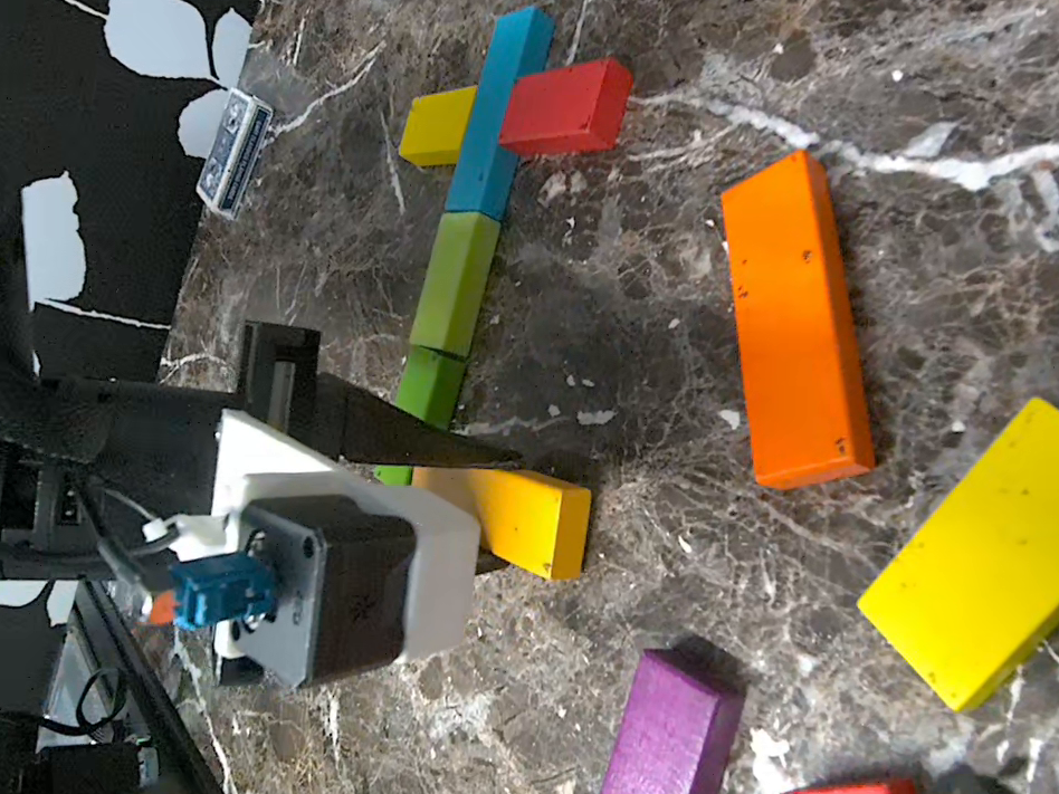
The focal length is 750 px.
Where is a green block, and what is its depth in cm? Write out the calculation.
Position in the image: (461, 257)
Endpoints: (437, 350), (472, 213)
Size in the image = sqrt((472 - 437)**2 + (350 - 213)**2) = 141 px
Real size ~ 6.0 cm
Distance from the camera = focal length * real size / size in the image = 750 * 6.0 / 141 = 31.9 cm
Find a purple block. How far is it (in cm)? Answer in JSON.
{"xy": [662, 769], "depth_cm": 21.0}
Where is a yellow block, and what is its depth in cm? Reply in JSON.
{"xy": [1057, 504], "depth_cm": 15.6}
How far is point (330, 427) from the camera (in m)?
0.230
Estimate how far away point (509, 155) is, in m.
0.343
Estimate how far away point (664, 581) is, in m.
0.240
